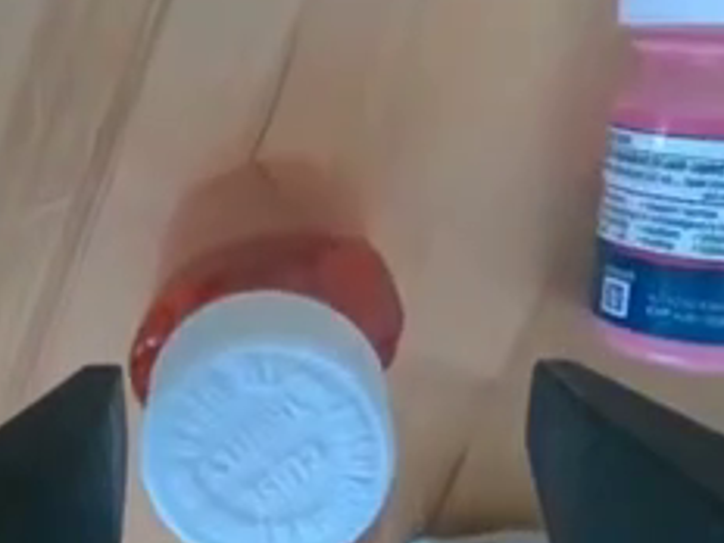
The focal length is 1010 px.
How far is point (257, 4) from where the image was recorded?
0.648 ft

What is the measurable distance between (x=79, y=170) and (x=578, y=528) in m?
0.133

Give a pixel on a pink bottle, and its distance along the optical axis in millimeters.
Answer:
(722, 148), 185 millimeters

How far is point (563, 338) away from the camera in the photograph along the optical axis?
0.726 feet

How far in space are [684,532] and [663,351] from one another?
0.119m

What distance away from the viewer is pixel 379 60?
0.203m

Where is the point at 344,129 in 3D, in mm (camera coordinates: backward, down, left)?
(-205, -28, 4)

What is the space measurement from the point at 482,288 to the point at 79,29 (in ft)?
0.315

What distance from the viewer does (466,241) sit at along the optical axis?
0.214 metres

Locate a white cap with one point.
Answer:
(263, 429)

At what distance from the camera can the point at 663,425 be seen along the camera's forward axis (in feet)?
0.296

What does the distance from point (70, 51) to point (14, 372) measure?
66 mm

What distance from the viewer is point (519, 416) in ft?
0.734

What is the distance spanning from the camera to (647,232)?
0.192 metres

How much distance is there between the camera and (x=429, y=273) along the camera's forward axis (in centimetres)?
21.4

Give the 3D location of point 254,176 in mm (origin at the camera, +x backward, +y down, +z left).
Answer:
(-204, -19, 22)
